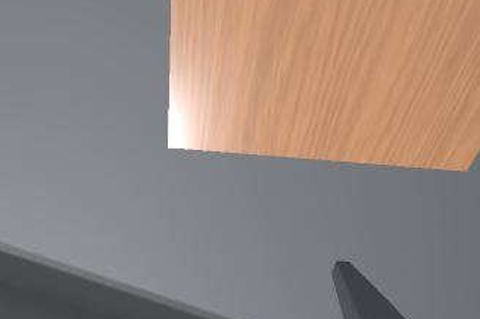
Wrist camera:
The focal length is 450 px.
Pixel (165, 116) appears at a camera distance of 15 in.
Laterally, pixel (69, 249) lies away from the gripper tips by 4 in left.
The lateral shift required before the jaws line up with pixel (31, 125) is 5 in left.
Along the gripper's pointing direction, pixel (69, 249) lies ahead of the fingertips by 9 in.
